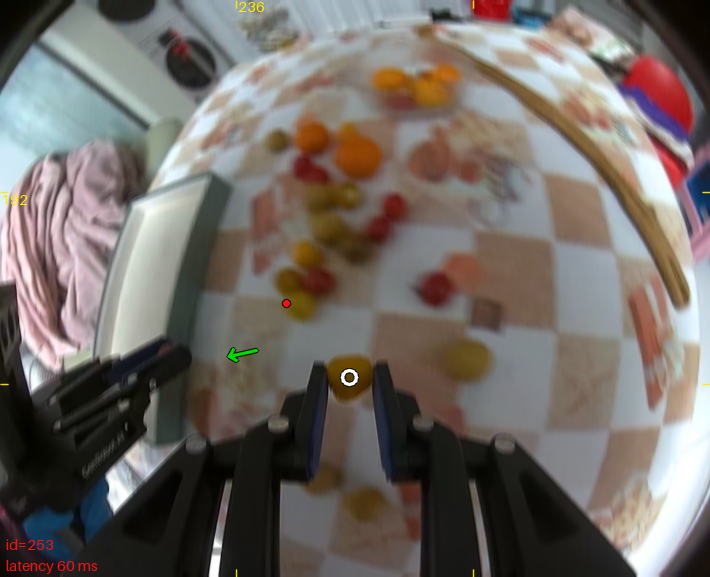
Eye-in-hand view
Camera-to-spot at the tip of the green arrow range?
approximately 21.8 cm
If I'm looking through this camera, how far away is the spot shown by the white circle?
approximately 10.7 cm
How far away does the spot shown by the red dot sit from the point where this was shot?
approximately 19.1 cm
